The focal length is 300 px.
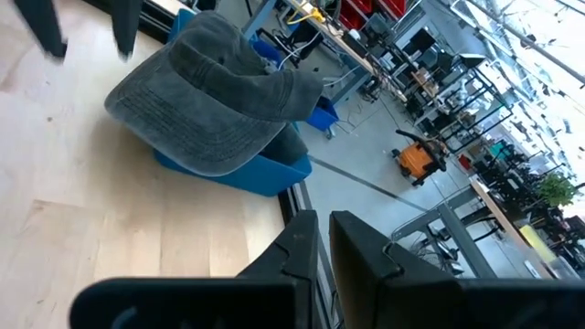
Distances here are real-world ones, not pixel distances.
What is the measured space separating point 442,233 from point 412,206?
834mm

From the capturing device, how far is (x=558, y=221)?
79.93 inches

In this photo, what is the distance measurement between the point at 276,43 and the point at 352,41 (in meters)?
1.030

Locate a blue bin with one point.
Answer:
[242, 174]

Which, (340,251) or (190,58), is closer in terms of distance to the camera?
(340,251)

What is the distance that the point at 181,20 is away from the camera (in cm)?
41.0

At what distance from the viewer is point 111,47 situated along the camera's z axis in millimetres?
374

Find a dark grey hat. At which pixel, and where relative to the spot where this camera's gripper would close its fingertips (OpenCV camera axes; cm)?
(206,95), offset (-9.7, -8.9, 18.1)

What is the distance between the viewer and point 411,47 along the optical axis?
443.6 centimetres

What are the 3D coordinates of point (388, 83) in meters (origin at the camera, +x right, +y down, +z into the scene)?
(0.817, -0.731, 2.579)

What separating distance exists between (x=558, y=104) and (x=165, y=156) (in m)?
4.890

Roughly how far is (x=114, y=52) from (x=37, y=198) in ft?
0.754

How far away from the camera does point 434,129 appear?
467.0 centimetres

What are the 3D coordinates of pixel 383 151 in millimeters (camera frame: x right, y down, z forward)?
(1164, -210, 3870)

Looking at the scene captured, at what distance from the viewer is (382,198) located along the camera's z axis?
2.898 meters

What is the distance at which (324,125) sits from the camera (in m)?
2.800

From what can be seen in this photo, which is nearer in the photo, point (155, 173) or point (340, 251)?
point (340, 251)

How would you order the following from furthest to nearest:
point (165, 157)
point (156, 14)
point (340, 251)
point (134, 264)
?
point (156, 14)
point (165, 157)
point (134, 264)
point (340, 251)

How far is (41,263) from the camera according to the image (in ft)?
0.648
